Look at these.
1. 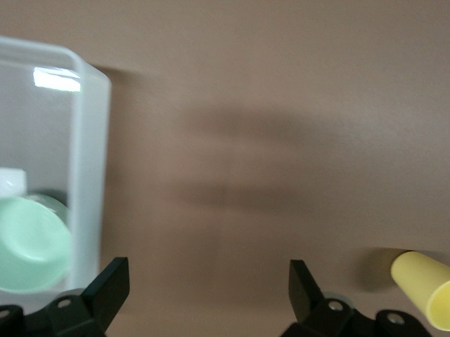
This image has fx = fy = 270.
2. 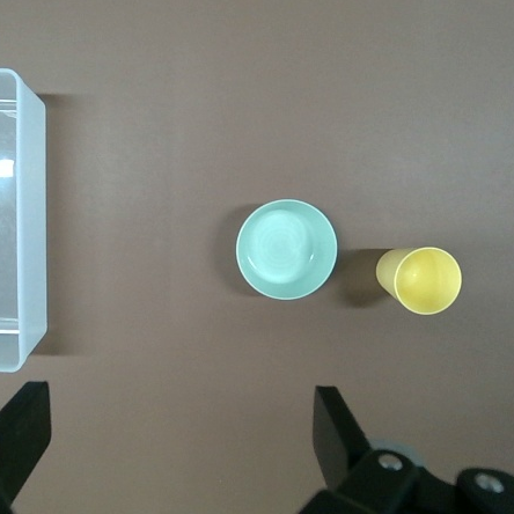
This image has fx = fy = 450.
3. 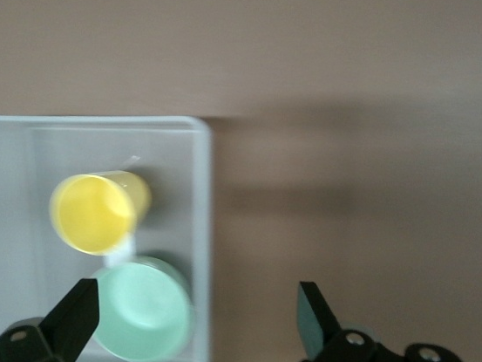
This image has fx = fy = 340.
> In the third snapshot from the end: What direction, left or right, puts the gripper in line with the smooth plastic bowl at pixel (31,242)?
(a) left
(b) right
(a) left
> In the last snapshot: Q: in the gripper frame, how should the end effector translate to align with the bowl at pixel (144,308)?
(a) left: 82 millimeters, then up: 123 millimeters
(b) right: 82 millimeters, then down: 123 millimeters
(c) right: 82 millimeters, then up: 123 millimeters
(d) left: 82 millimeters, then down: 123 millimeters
(d) left: 82 millimeters, then down: 123 millimeters
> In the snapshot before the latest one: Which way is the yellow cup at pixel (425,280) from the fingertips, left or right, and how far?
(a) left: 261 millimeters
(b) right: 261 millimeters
(b) right: 261 millimeters
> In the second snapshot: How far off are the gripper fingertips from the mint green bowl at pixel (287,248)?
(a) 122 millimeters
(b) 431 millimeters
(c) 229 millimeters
(b) 431 millimeters
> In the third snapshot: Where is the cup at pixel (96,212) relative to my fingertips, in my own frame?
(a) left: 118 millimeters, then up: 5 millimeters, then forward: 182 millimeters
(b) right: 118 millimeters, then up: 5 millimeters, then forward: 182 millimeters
(a) left: 118 millimeters, then up: 5 millimeters, then forward: 182 millimeters
